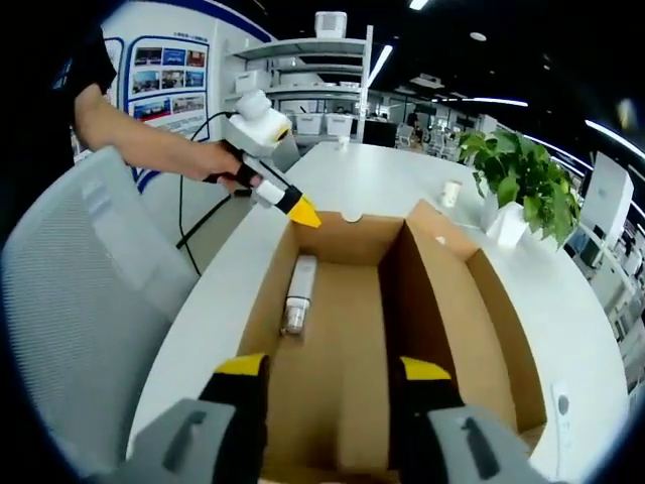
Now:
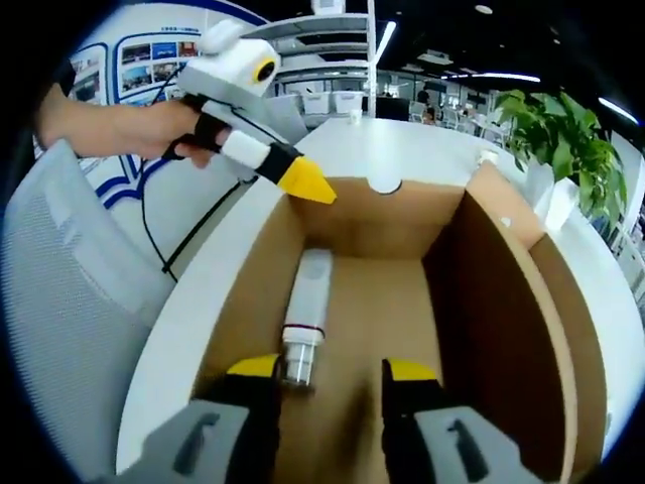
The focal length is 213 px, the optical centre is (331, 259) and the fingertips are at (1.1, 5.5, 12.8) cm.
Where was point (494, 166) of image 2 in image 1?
[428, 203]
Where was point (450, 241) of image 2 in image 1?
[395, 255]
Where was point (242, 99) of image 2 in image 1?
[265, 151]
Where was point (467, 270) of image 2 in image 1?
[402, 273]
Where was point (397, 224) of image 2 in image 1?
[359, 241]
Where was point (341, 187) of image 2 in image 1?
[324, 217]
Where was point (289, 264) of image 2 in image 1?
[290, 263]
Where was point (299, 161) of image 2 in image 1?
[301, 202]
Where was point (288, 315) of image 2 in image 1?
[290, 295]
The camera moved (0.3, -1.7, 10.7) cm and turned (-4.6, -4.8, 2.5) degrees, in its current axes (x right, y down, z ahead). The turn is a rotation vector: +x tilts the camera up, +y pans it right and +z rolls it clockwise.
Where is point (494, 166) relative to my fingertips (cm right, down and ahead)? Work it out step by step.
Same point in image 1: (428, 203)
Lens distortion: too large to triangulate
Estimated depth: about 13.9 cm
Right of the camera: about 15.0 cm
Down from the camera: about -8.5 cm
From the fingertips = (right, down, depth) - fingertips = (15.0, -8.5, 13.9) - (1.1, 5.5, 12.8) = (13.9, -14.0, 1.1) cm
Between the fingers? no
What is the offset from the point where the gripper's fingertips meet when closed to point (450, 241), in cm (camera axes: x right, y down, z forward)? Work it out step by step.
Same point in image 1: (395, 255)
Lens distortion: too large to triangulate
Estimated depth: about 18.4 cm
Right of the camera: about 11.7 cm
Down from the camera: about -1.7 cm
From the fingertips = (right, down, depth) - fingertips = (11.7, -1.7, 18.4) - (1.1, 5.5, 12.8) = (10.6, -7.2, 5.6) cm
Between the fingers? no
